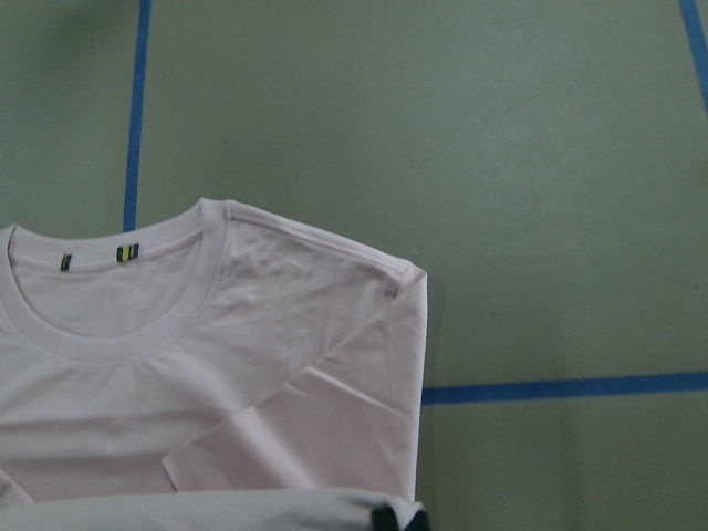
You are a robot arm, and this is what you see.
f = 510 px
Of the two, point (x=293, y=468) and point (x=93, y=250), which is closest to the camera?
point (x=293, y=468)

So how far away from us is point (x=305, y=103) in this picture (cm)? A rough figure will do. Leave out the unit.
37

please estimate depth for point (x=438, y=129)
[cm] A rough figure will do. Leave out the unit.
35

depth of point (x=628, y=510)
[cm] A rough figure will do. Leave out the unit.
27

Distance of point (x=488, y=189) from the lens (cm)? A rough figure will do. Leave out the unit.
33

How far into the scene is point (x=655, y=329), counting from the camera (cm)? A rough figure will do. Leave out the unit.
29

